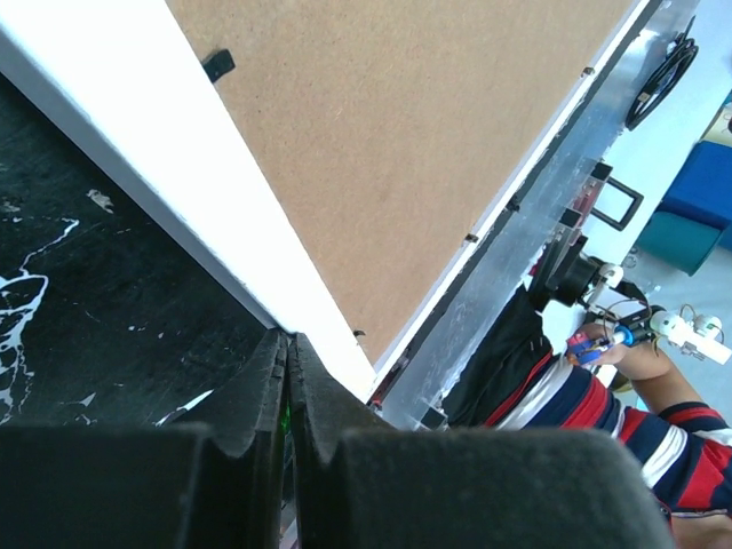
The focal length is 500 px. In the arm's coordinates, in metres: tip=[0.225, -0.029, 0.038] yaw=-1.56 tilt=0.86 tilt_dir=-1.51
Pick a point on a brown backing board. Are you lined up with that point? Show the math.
Brown backing board: at (392, 97)
Going straight down, the gripper lands at: (234, 301)
Offset right in the image: about 0.055 m
Offset up in the image: about 0.052 m
Image right, in the arm's axes = (cos(yaw), sin(yaw)) = (cos(-1.56), sin(-1.56)) = (0.011, -1.000)
Image up, in the arm's axes = (-sin(yaw), cos(yaw)) = (1.000, 0.011)
Move = offset right * image right + offset up * image up = 0.055 * (0.011, -1.000) + 0.052 * (1.000, 0.011) = (0.053, -0.054) m
Goal = tip + move = (0.225, -0.029) + (0.053, -0.054) = (0.278, -0.083) m
Distance to move = sqrt(0.053^2 + (-0.054)^2) = 0.076 m
Lined up (within 0.02 m)? 0.076 >= 0.02, so no
